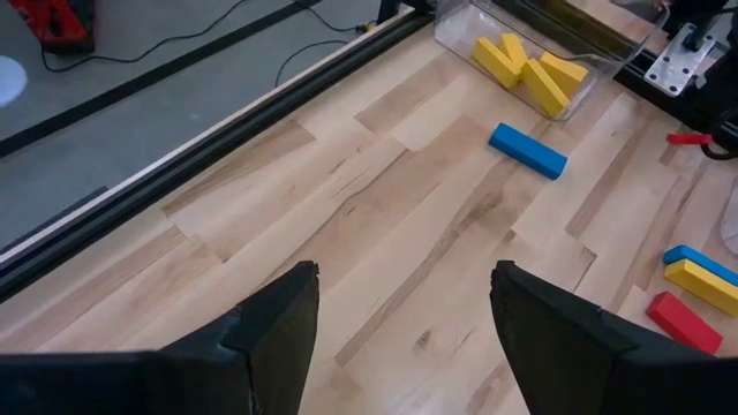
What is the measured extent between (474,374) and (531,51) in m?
0.461

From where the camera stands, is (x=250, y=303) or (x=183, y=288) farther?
(x=183, y=288)

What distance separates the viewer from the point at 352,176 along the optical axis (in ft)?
1.337

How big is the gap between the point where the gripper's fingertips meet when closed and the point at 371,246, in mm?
263

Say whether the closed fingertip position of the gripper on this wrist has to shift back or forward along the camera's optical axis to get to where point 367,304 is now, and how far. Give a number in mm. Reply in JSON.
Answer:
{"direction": "forward", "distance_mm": 235}

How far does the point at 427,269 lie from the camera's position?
36.8 cm

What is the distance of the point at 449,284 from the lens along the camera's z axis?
0.364 metres

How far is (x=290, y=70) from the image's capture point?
1.651 meters

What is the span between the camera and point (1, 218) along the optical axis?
1195 mm

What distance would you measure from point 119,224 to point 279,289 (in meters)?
0.345

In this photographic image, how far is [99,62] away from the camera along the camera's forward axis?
60.64 inches

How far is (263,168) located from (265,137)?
0.042m

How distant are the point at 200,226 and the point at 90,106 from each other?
1.481 metres

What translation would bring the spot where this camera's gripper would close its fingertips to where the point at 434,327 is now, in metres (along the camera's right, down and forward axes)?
(0.047, 0.088, 0.232)

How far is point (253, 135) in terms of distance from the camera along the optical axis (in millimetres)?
413

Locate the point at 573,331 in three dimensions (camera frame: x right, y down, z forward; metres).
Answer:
(0.037, 0.022, 0.068)

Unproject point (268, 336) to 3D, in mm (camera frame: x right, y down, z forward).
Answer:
(-18, 22, 66)

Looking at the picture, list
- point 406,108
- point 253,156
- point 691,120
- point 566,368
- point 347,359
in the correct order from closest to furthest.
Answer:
point 566,368, point 347,359, point 253,156, point 406,108, point 691,120

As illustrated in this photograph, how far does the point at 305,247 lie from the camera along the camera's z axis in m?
0.364

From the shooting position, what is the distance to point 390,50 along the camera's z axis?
50.9 cm

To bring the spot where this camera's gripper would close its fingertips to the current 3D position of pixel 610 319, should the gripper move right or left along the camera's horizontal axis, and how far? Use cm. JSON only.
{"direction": "right", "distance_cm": 3.5}

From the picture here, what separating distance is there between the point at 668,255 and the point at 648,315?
0.077 metres

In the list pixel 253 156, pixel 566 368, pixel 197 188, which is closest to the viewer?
pixel 566 368

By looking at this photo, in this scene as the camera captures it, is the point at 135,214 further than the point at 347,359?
Yes

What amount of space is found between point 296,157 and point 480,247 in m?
0.218

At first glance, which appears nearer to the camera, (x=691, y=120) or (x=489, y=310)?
(x=489, y=310)

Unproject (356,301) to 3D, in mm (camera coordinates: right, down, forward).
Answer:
(-14, 83, 345)
